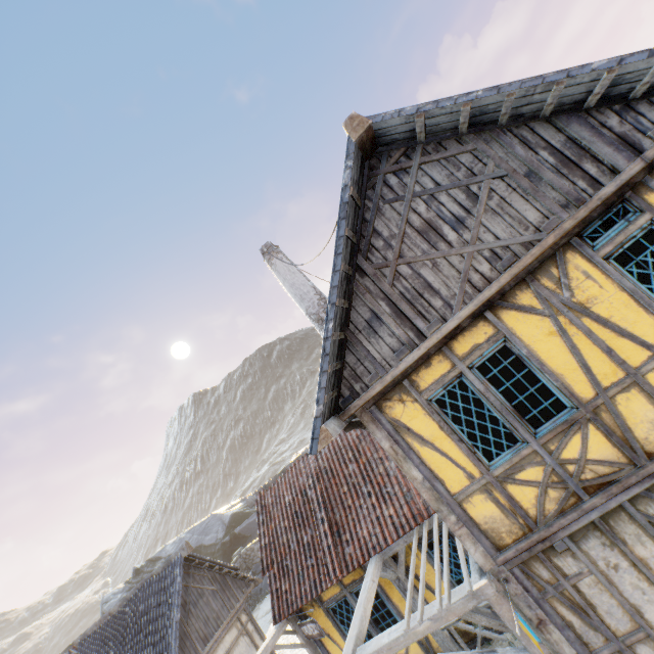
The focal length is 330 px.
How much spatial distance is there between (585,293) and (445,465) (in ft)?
10.2

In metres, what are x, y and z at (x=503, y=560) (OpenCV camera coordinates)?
(2.51, 3.33, 4.66)

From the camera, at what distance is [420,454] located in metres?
5.07

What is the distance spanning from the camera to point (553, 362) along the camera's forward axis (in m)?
4.51

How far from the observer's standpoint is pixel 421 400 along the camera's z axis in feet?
16.5

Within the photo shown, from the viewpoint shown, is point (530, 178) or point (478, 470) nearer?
point (530, 178)

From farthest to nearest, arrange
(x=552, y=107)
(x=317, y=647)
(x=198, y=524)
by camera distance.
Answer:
(x=198, y=524)
(x=317, y=647)
(x=552, y=107)

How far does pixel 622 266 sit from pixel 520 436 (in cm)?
263

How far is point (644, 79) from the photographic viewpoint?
371 cm

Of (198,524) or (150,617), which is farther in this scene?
(198,524)

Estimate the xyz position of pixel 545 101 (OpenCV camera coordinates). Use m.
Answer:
(2.72, -2.81, 4.08)

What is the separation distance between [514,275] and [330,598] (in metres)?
9.39

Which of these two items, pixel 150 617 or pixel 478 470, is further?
pixel 150 617

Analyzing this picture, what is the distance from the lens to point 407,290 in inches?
193

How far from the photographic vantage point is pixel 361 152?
4.79 meters

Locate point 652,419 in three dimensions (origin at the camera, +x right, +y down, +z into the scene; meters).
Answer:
(4.15, 1.18, 4.17)

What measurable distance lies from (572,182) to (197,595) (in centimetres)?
1577

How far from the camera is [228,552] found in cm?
2642

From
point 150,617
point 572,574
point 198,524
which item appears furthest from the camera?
point 198,524

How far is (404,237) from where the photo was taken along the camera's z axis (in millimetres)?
4914

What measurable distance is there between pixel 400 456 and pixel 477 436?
120 centimetres

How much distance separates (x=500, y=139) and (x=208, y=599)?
16.0 meters

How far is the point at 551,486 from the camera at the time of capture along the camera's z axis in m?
4.50
